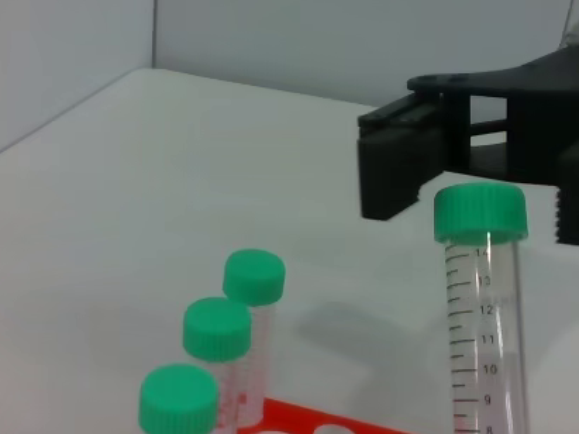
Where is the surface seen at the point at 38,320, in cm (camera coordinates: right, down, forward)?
(-12.9, 5.3, 44.5)

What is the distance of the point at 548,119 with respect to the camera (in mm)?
257

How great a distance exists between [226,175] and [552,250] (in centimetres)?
23.7

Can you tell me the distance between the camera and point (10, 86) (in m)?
0.606

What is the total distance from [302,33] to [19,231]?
15.10 inches

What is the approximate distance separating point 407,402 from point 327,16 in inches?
18.50

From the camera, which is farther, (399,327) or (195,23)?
(195,23)

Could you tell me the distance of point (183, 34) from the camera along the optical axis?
0.835 m

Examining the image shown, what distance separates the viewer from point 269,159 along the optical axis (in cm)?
67.0

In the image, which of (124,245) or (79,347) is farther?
(124,245)

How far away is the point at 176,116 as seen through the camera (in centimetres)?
73.3

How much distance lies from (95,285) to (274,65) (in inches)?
16.01

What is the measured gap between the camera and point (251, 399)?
0.308m

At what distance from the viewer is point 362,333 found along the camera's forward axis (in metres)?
0.469

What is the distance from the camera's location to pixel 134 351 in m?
0.431

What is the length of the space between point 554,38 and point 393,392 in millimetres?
458

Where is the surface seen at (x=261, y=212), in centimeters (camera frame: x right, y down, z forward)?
(-1.9, -0.3, 58.5)

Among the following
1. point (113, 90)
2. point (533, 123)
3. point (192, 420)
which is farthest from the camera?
point (113, 90)

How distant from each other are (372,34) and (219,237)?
1.094ft

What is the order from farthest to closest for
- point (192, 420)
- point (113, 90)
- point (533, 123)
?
point (113, 90) → point (533, 123) → point (192, 420)

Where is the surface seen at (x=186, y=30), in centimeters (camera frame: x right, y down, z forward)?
(-10.0, -18.2, 83.2)

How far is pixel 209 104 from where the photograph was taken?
2.517 ft

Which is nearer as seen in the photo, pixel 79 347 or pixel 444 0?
pixel 79 347
